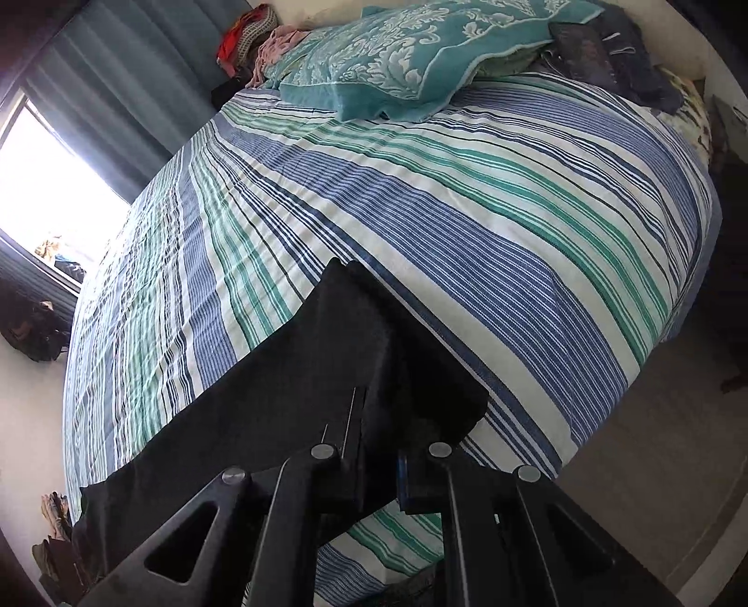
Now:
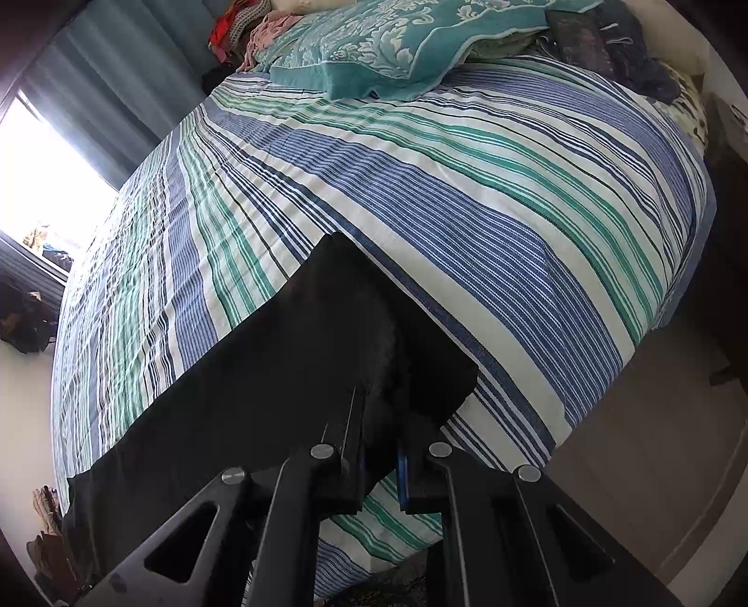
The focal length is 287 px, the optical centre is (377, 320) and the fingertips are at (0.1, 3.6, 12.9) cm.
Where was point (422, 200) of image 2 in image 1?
[434, 228]
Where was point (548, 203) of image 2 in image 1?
[556, 230]
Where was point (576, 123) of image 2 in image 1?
[582, 144]
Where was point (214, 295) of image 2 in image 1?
[233, 317]
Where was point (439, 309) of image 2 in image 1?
[452, 337]
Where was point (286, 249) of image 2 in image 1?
[303, 275]
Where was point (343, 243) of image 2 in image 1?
[357, 271]
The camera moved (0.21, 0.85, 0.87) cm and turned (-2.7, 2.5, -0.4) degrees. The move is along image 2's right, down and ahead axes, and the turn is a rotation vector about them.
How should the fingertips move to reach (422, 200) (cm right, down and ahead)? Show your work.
In image 1: (434, 228)
Lens distortion: too large to triangulate
Estimated depth ≈ 18.5 cm
Right of the camera ≈ 3.1 cm
Down from the camera ≈ -8.3 cm
Offset = (right, down, depth) − fingertips = (3.1, -8.3, 18.5) − (0.1, 3.6, 12.9) = (3.0, -11.9, 5.6) cm
Between the fingers? no
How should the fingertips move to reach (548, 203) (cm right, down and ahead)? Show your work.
In image 1: (556, 230)
Lens distortion: too large to triangulate
Estimated depth ≈ 14.0 cm
Right of the camera ≈ 10.3 cm
Down from the camera ≈ -7.0 cm
Offset = (right, down, depth) − fingertips = (10.3, -7.0, 14.0) − (0.1, 3.6, 12.9) = (10.2, -10.6, 1.1) cm
Between the fingers? no
